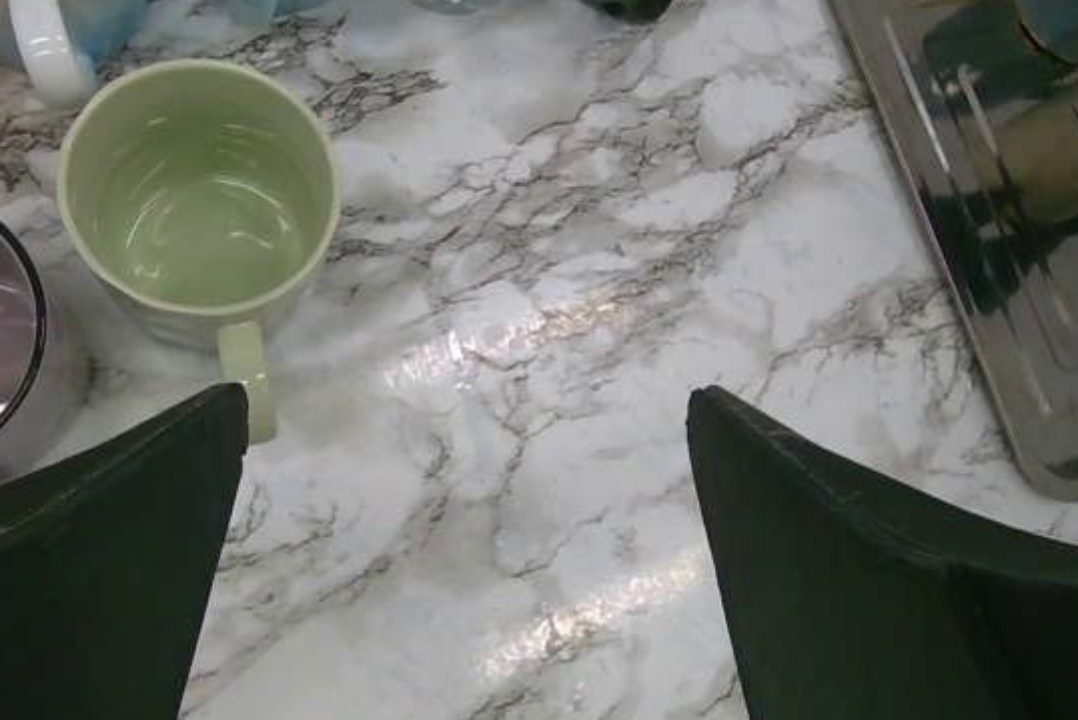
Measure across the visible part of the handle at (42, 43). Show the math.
Real size ≈ 1.6 cm
Edge pixels: (21, 54), (66, 33)
Apparent size = √((66 - 21)² + (54 - 33)²) = 50 px
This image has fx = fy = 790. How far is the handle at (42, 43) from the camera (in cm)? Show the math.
Distance from the camera = focal length · real size / apparent size = 790 · 1.6 / 50 = 25.3 cm
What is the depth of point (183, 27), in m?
0.35
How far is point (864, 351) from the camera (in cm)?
42.0
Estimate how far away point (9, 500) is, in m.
0.09
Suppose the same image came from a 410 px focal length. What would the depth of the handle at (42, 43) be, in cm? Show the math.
Distance from the camera = focal length · real size / apparent size = 410 · 1.6 / 50 = 13.1 cm
